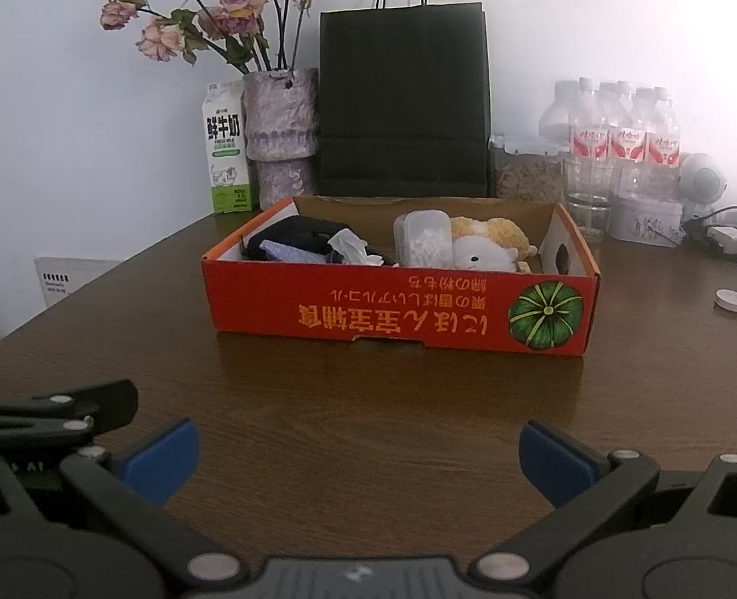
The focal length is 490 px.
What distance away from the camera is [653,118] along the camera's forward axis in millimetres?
643

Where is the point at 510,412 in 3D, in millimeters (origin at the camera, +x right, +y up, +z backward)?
(97, -77, -321)

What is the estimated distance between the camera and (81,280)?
1189 mm

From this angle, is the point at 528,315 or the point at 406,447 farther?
the point at 528,315

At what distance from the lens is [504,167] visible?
67.3 cm

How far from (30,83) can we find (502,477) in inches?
54.25

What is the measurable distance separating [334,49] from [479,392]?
0.570 m

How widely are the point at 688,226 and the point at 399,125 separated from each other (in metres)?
0.477

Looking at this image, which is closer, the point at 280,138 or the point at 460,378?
the point at 460,378

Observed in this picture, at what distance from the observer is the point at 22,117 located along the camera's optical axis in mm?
1032

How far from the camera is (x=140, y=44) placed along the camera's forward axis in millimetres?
617

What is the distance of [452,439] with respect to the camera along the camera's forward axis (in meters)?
0.300

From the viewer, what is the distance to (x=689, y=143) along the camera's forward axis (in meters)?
0.660

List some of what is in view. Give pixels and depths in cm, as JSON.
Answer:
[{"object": "dark pouch", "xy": [304, 233], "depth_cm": 45.7}, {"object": "small white round cap", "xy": [731, 300], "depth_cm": 43.6}]

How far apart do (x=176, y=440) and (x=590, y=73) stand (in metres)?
0.795

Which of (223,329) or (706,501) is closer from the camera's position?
(706,501)

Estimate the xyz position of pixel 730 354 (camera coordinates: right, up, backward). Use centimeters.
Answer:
(32.9, -4.9, -35.8)

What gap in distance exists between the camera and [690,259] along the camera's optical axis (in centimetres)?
56.8
